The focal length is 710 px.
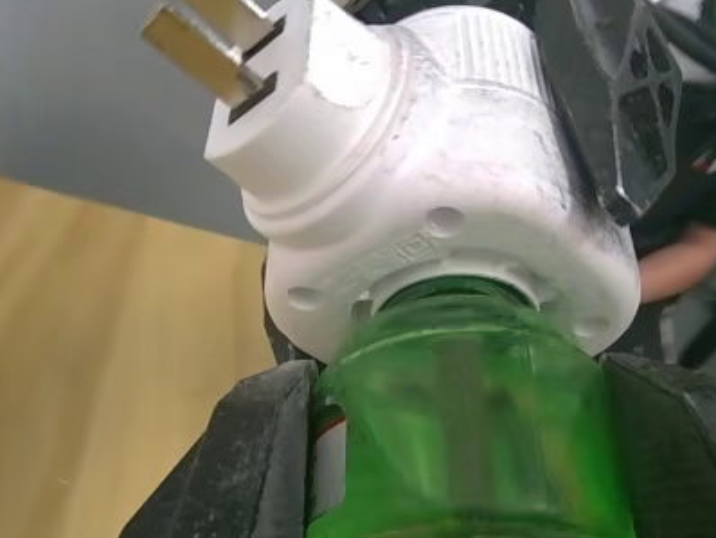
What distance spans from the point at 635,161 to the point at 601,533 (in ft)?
0.173

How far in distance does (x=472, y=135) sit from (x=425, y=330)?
27 millimetres

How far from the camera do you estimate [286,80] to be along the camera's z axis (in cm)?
9.2

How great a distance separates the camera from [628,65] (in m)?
0.109

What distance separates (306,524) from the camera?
0.080 metres

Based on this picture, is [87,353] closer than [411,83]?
No

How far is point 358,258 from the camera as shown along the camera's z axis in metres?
0.099

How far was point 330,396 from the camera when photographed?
87mm

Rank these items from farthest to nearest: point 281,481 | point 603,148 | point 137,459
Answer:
point 137,459, point 603,148, point 281,481

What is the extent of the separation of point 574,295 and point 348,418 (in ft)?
0.131

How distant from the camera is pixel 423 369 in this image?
0.269ft

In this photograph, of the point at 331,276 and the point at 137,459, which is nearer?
the point at 331,276

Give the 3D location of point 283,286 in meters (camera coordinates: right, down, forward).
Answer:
(-0.011, 0.003, 0.105)

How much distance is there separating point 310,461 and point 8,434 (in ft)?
0.978

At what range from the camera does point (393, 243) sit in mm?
96

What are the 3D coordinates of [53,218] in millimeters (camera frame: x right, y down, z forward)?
(-208, -34, 502)

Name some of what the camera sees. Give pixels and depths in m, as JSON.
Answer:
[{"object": "green liquid bottle", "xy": [465, 472], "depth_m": 0.074}]

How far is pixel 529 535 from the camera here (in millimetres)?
74
